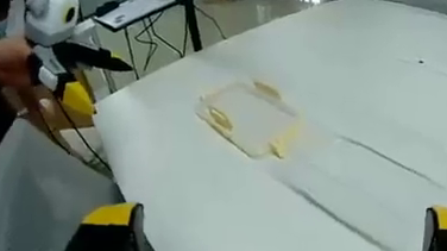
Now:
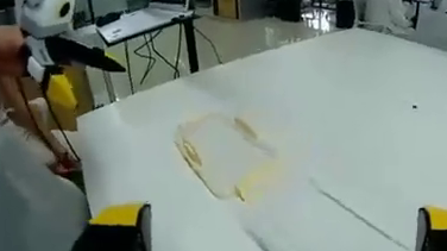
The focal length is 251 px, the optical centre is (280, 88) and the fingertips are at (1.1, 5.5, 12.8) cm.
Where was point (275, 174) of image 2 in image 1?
[303, 131]
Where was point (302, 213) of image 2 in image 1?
[337, 162]
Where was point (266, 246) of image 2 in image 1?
[309, 195]
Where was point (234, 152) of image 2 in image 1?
[262, 115]
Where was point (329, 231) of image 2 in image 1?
[366, 175]
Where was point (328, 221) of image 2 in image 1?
[363, 167]
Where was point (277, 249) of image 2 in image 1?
[319, 197]
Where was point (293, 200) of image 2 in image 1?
[326, 152]
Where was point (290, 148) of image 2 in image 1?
[313, 106]
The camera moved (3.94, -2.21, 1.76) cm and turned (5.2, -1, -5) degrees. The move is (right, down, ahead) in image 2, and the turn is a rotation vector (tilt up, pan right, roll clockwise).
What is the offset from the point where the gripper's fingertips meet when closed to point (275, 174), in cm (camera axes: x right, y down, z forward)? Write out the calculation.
Same point in image 1: (303, 131)
Lens distortion: small
With the camera's turn undone = (303, 131) rotated by (-5.2, 1, 5) degrees = (303, 157)
Shift in x = 303 - 275 = 28 px
Pixels from centre = 303 - 280 = 23 px
Depth = (focal length * move right - pixels from centre * move ahead) / shift = (251 * 3.94 - 23 * 1.76) / 28 = (988.94 - 40.48) / 28 = 948.46 / 28 = 33.9 cm
Right of the camera: about -0.7 cm
Down from the camera: about 12.0 cm
Offset = (right, down, depth) - fingertips = (-0.7, 12.0, 33.9) - (1.1, 5.5, 12.8) = (-1.8, 6.5, 21.1) cm
Between the fingers? no
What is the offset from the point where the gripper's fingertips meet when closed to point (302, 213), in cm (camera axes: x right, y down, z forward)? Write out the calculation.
Same point in image 1: (337, 162)
Lens distortion: noticeable, but triangulation still works here
With the camera's turn undone = (337, 162) rotated by (-5.2, 1, 5) degrees = (336, 193)
Shift in x = 336 - 302 = 34 px
Pixels from centre = 336 - 280 = 56 px
Depth = (focal length * move right - pixels from centre * move ahead) / shift = (251 * 3.94 - 56 * 1.76) / 34 = (988.94 - 98.56) / 34 = 890.38 / 34 = 26.2 cm
Right of the camera: about 2.5 cm
Down from the camera: about 14.3 cm
Offset = (right, down, depth) - fingertips = (2.5, 14.3, 26.2) - (1.1, 5.5, 12.8) = (1.4, 8.8, 13.4) cm
Between the fingers? no
